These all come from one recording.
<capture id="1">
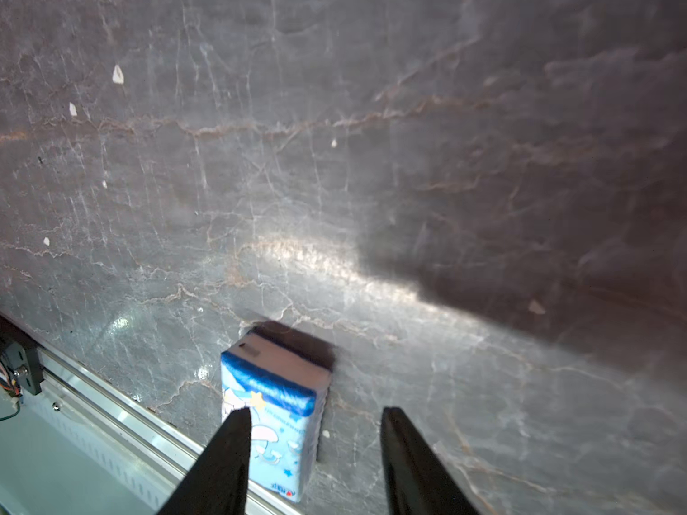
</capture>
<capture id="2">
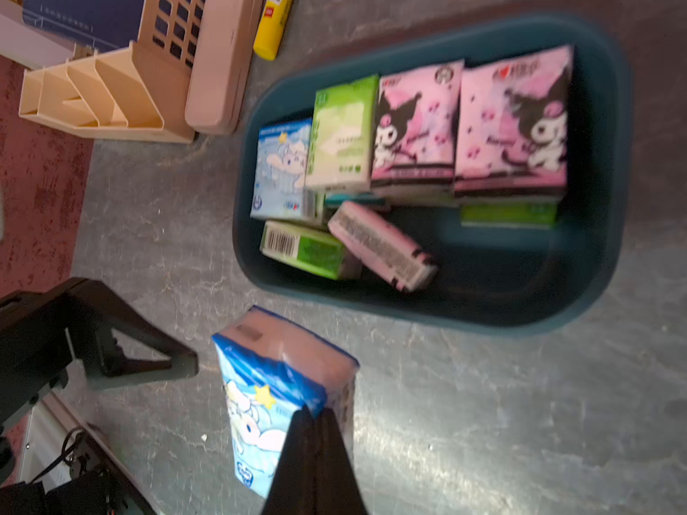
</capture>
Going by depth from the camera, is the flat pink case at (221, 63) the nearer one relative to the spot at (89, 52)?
Yes.

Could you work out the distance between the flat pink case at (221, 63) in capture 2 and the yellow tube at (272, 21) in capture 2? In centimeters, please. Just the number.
7

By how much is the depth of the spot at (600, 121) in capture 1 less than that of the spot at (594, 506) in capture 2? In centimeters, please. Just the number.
10

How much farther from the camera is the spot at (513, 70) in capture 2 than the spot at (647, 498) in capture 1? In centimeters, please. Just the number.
5

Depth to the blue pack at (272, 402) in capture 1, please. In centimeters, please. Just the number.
14

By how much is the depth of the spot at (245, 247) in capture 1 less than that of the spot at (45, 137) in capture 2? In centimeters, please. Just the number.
33

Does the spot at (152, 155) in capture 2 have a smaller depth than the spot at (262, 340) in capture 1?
No.

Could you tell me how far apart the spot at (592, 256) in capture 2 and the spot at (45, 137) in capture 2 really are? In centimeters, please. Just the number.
75

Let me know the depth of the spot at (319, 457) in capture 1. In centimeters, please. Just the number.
19

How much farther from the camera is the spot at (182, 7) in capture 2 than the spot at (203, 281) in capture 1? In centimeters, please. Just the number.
16

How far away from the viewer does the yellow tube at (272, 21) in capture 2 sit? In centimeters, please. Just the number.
31

